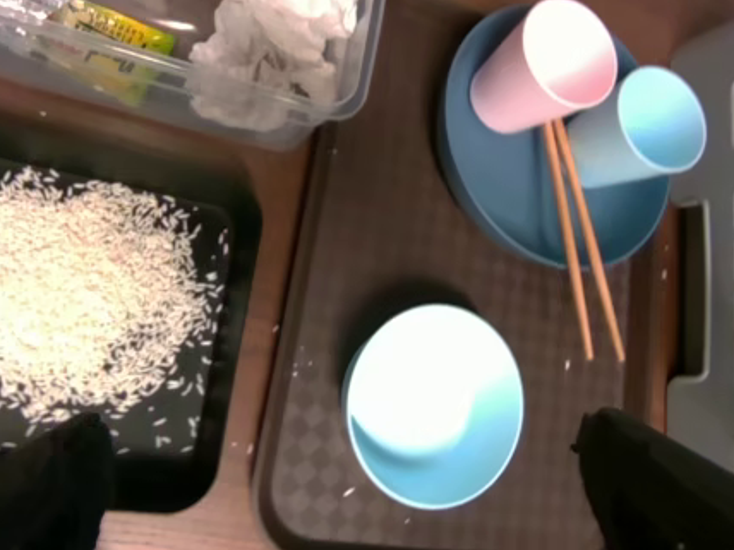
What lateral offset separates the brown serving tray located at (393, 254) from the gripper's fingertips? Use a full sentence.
The horizontal offset in the image from the tool tip to the brown serving tray located at (393, 254) is 3.6 centimeters to the right.

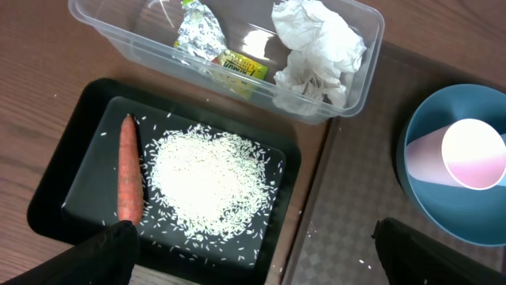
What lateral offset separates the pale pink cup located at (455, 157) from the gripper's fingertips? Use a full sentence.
The horizontal offset in the image from the tool tip to the pale pink cup located at (455, 157) is 24.8 centimeters to the right.

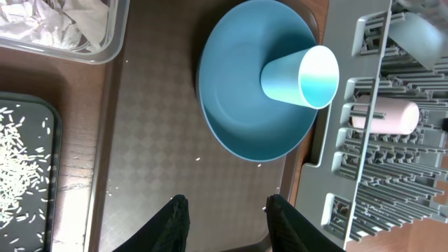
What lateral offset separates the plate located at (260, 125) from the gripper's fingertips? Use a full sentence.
The horizontal offset in the image from the tool tip to the plate located at (260, 125) is 5.3 centimeters to the right.

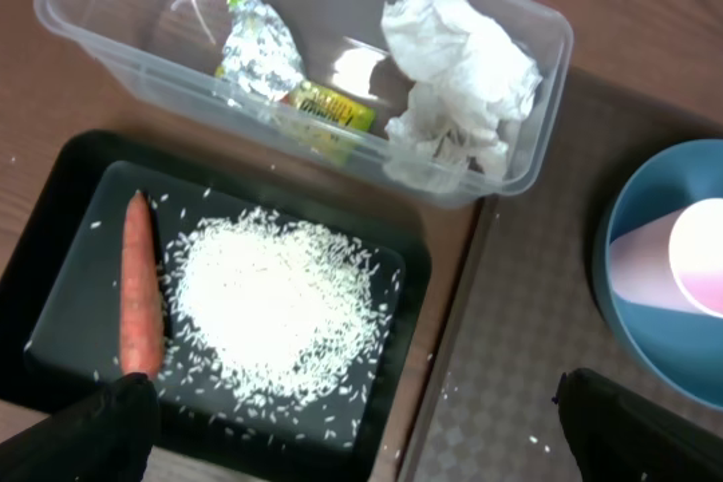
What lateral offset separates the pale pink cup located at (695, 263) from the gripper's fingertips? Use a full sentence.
The horizontal offset in the image from the tool tip to the pale pink cup located at (695, 263) is 24.8 centimeters to the right.

